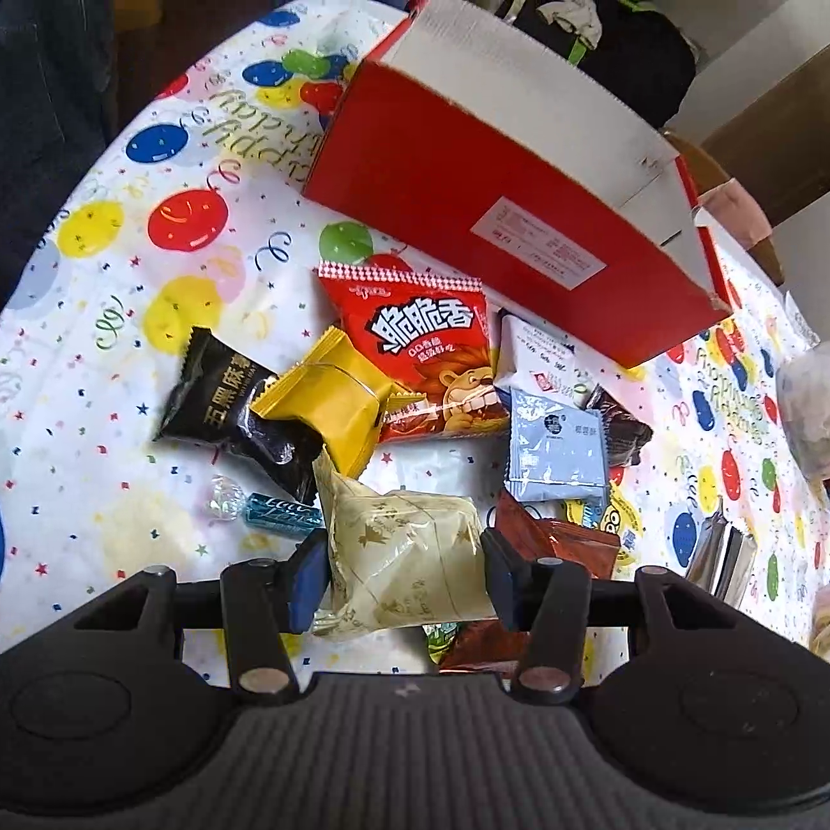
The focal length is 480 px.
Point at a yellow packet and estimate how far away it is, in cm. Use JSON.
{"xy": [338, 393], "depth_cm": 19.2}
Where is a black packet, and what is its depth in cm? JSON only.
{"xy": [217, 390], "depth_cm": 19.3}
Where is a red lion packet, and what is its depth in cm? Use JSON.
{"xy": [422, 327], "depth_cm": 24.8}
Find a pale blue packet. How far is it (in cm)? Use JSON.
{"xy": [557, 445], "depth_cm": 25.7}
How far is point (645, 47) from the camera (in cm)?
127.6
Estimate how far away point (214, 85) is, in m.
0.274
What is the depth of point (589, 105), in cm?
34.0
